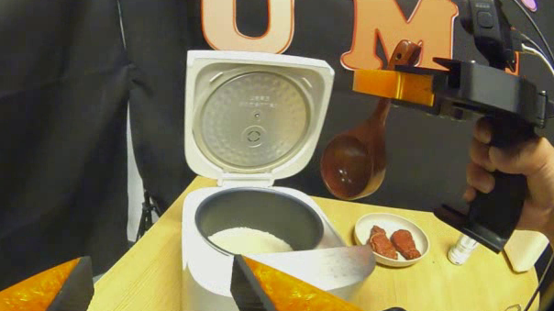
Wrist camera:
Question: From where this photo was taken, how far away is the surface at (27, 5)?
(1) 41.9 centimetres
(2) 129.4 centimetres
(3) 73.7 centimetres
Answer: 1

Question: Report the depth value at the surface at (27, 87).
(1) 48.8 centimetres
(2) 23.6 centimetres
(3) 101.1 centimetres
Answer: 1

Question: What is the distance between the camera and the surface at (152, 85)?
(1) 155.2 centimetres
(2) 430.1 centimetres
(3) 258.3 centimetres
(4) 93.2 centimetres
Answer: 4

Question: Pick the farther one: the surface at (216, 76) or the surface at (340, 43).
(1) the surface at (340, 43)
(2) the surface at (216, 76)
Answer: 1

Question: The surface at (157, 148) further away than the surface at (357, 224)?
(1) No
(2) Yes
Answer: 2

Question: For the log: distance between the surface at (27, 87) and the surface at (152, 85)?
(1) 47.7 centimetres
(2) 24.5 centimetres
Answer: 1

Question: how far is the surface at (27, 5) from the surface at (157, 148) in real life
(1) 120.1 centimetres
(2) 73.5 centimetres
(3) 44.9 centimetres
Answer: 2

